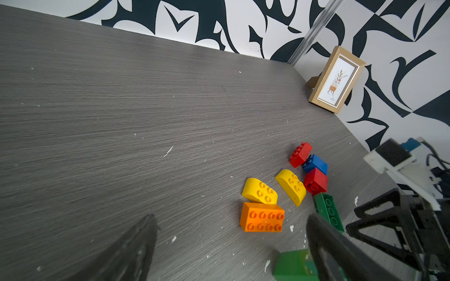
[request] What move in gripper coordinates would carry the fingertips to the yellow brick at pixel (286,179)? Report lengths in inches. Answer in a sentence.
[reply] The TCP reaches the yellow brick at pixel (286,179) after a tool-frame translation of 4.4 in to the right, 4.7 in down and 6.8 in forward.
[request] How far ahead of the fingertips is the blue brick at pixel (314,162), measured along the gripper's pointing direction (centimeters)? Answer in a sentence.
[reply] The forward distance from the fingertips along the gripper's axis to the blue brick at pixel (314,162) is 22.3 cm.
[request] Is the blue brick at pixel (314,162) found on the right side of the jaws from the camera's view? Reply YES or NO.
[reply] YES
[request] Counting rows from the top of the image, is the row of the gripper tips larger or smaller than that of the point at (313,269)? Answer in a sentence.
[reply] The row number is smaller for the gripper tips.
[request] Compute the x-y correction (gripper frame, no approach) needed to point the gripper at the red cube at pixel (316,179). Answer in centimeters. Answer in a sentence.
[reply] The alignment correction needed for the red cube at pixel (316,179) in the gripper's frame is 17.6 cm to the right and 13.1 cm down.
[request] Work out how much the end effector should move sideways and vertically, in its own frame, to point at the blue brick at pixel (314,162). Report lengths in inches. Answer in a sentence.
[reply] The in-plane displacement from the gripper axis to the blue brick at pixel (314,162) amounts to 7.5 in to the right and 4.7 in down.
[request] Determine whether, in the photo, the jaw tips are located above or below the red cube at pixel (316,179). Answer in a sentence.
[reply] In the photo, the jaw tips are below the red cube at pixel (316,179).
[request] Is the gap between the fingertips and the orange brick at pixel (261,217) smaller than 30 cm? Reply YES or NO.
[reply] YES
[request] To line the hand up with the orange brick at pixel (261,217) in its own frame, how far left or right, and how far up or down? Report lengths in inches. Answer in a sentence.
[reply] In gripper coordinates, pointing the fingers straight at the orange brick at pixel (261,217) calls for a shift of 1.8 in to the right and 4.3 in down.
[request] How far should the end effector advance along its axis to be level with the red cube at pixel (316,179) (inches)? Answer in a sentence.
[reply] The approach-axis offset between the TCP and the red cube at pixel (316,179) is 7.2 in.
